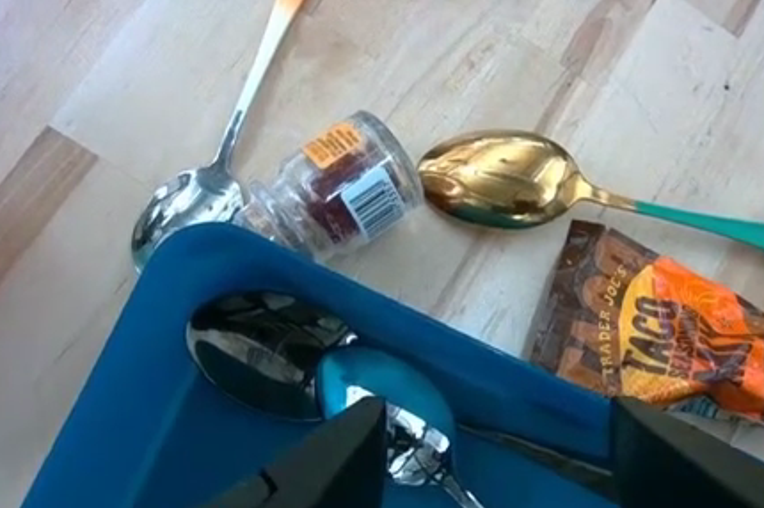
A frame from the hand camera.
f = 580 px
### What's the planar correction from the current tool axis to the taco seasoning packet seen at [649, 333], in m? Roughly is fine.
right 0.07 metres, down 0.03 metres

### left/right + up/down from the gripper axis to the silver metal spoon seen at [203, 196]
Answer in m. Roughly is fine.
left 0.10 metres, up 0.03 metres

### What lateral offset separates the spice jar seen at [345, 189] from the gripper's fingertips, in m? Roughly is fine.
left 0.05 metres

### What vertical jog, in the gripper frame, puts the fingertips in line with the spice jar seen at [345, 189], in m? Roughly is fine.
up 0.03 metres

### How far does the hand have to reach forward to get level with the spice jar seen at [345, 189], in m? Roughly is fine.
0.10 metres

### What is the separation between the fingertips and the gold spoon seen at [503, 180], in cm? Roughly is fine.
14 centimetres

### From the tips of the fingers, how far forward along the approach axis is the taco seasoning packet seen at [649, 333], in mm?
121 millimetres

